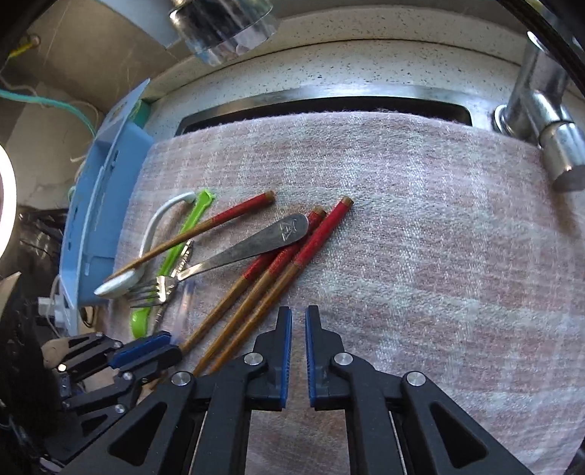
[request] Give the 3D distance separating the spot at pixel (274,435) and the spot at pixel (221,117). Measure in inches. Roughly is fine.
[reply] approx. 12 inches
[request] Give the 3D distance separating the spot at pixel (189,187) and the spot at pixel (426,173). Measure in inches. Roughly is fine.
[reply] approx. 7 inches
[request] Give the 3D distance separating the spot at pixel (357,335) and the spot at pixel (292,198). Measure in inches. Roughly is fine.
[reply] approx. 3 inches
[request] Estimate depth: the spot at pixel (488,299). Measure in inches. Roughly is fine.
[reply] approx. 3 inches
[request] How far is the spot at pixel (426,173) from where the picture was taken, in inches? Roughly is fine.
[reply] approx. 4 inches
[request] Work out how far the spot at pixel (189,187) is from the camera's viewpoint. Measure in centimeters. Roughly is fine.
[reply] approx. 19 centimeters
